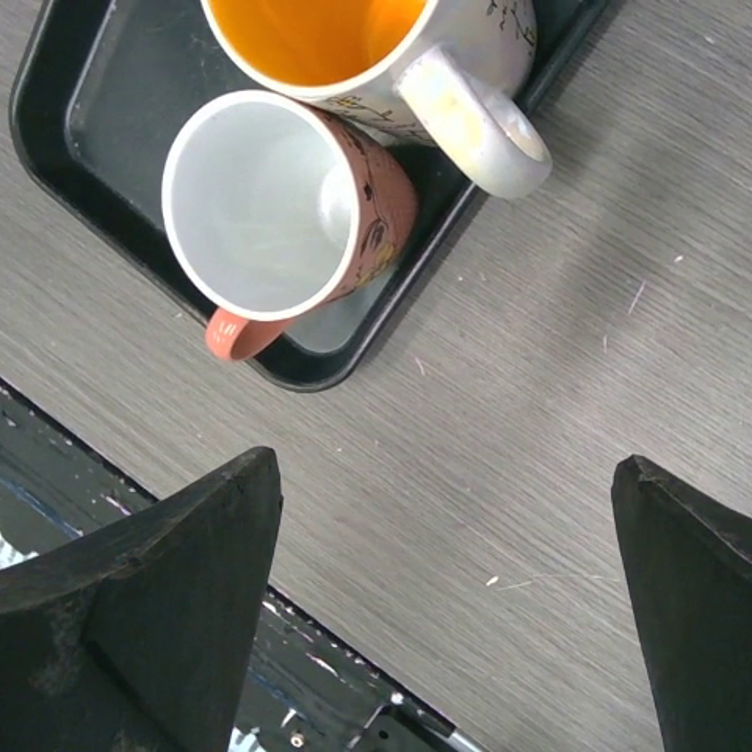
remaining gripper advance to the black tray at x=122, y=69: 284 millimeters
sideways move to the black tray at x=122, y=69: 178 millimeters to the left
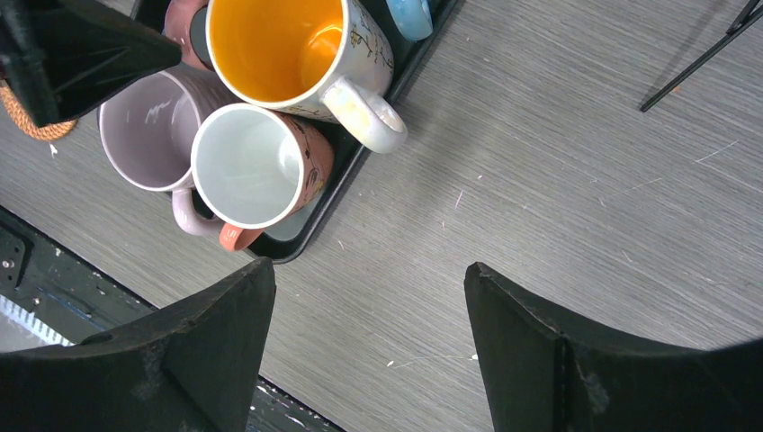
remaining gripper advance to the black tray at x=279, y=245: 138 millimeters
sideways move to the black tray at x=279, y=245: 89 millimeters to the left
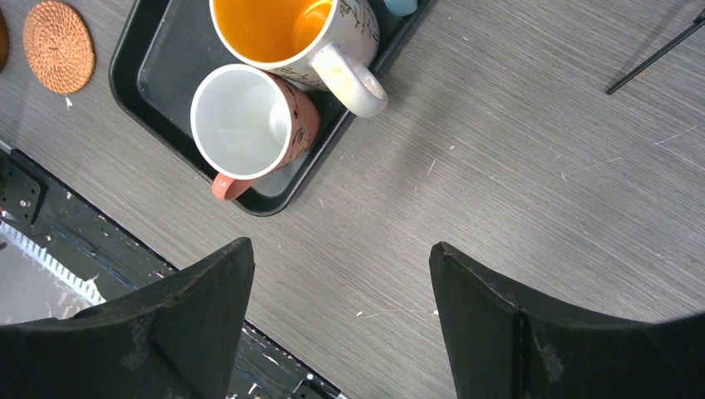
remaining gripper advance to the black tray at x=170, y=50: 284 millimeters
sideways move to the black tray at x=170, y=50: 184 millimeters to the left
